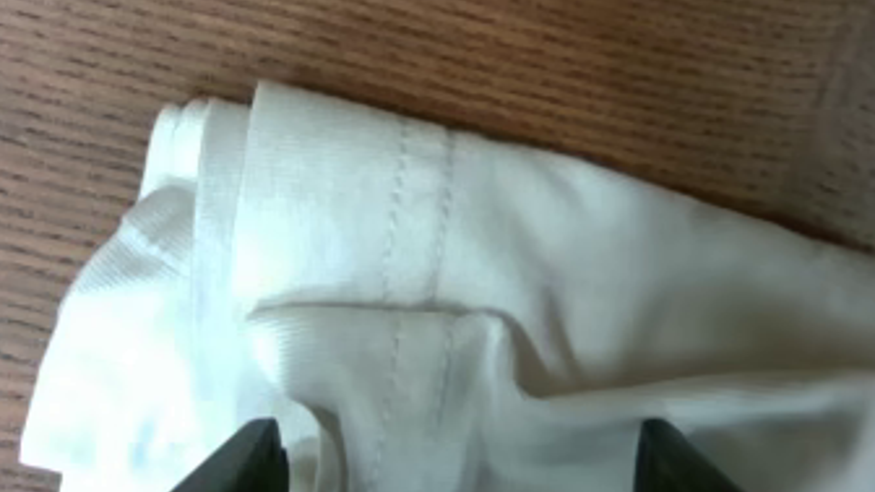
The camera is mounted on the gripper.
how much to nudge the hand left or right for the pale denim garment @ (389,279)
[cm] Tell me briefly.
Estimate: 1.0 centimeters to the left.

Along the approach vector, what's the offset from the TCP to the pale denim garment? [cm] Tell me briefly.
2.5 centimeters or so.

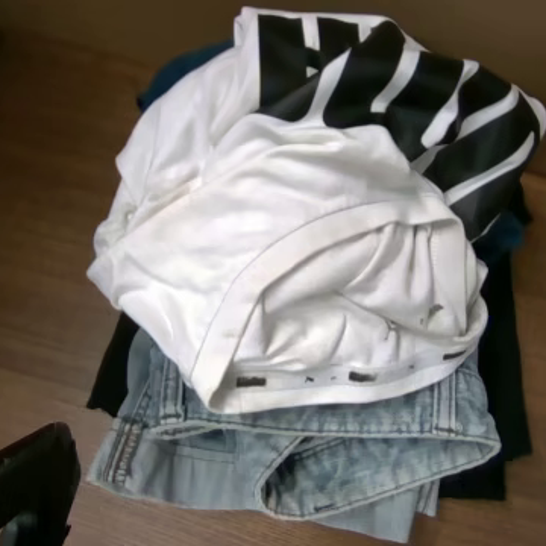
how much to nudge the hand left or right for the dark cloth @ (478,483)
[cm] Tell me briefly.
Estimate: 10.3 centimeters to the right.

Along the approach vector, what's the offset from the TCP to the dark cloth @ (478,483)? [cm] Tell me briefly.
15.4 centimeters or so.

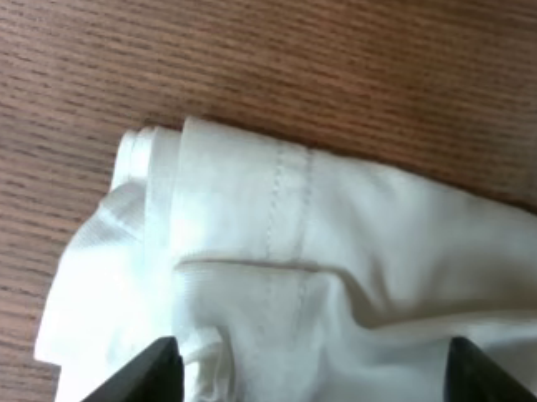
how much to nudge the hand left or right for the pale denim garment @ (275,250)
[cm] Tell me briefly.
Estimate: 0.9 centimeters to the left.

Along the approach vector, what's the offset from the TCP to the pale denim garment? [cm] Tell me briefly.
2.7 centimeters or so.

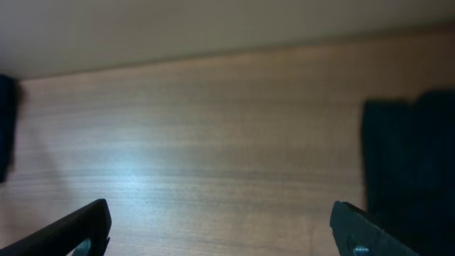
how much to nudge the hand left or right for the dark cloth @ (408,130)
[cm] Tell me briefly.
Estimate: 26.2 centimeters to the right.

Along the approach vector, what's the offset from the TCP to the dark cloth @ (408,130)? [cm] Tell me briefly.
22.7 centimeters or so.

